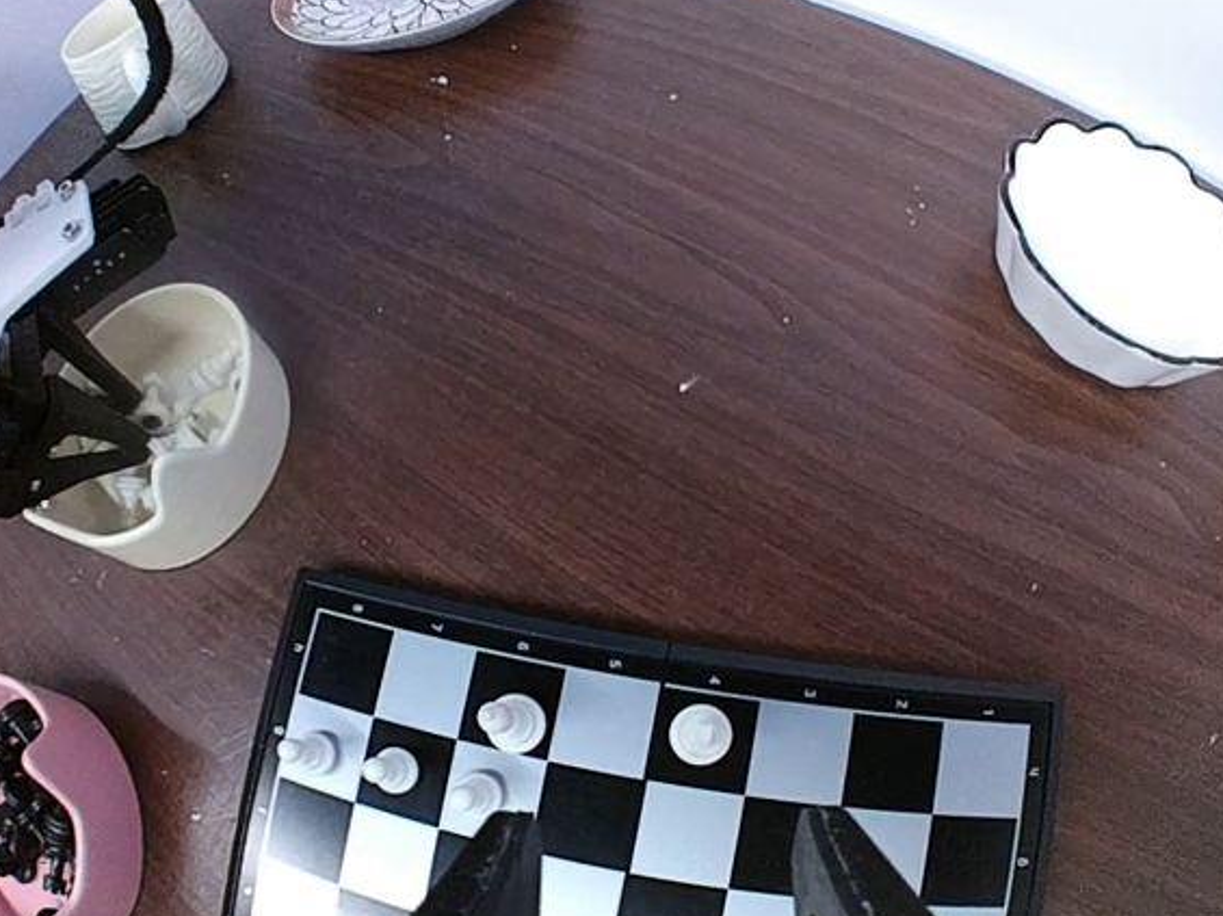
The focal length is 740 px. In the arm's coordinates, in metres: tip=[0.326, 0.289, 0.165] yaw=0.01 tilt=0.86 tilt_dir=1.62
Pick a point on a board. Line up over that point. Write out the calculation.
Board: pixel (667, 854)
Spot straight below the gripper: (688, 809)
Gap right in the image ≈ -0.006 m
Gap up in the image ≈ -0.015 m
Image right, in the arm's axes = (cos(yaw), sin(yaw)) = (cos(0.01), sin(0.01)) = (1.000, 0.010)
Image up, in the arm's axes = (-sin(yaw), cos(yaw)) = (-0.010, 1.000)
Move = gap right × image right + gap up × image up = -0.006 × (1.000, 0.010) + (-0.015) × (-0.010, 1.000) = (-0.006, -0.015) m
Target = tip + move = (0.326, 0.289) + (-0.006, -0.015) = (0.320, 0.274) m
Distance to move = √((-0.006)² + (-0.015)²) = 0.016 m
Lined up to begin with (within 0.02 m)? 0.016 < 0.02, so yes
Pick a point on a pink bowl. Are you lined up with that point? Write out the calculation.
Pink bowl: pixel (74, 761)
Spot straight below the gripper: (688, 809)
Gap right in the image ≈ -0.232 m
Gap up in the image ≈ -0.007 m (measured parallel to the ground, though from here the point appears above the landing spot)
Image right, in the arm's axes = (cos(yaw), sin(yaw)) = (cos(0.01), sin(0.01)) = (1.000, 0.010)
Image up, in the arm's axes = (-sin(yaw), cos(yaw)) = (-0.010, 1.000)
Move = gap right × image right + gap up × image up = -0.232 × (1.000, 0.010) + (-0.007) × (-0.010, 1.000) = (-0.232, -0.009) m
Target = tip + move = (0.326, 0.289) + (-0.232, -0.009) = (0.094, 0.280) m
Distance to move = √((-0.232)² + (-0.009)²) = 0.232 m
Lined up (within 0.02 m)? 0.232 ≥ 0.02, so no
